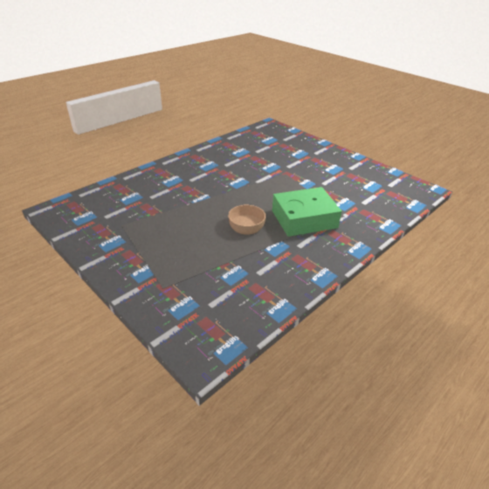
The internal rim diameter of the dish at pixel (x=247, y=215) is 4.0 in.
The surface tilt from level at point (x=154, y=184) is 0 deg.
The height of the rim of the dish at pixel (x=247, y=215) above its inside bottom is 1.2 in.
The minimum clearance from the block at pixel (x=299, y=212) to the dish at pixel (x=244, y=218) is 1.8 in.
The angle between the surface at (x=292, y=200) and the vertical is 85 deg.
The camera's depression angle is 39 deg.
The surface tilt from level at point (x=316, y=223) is 90 deg.
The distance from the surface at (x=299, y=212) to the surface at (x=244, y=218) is 6.6 in.
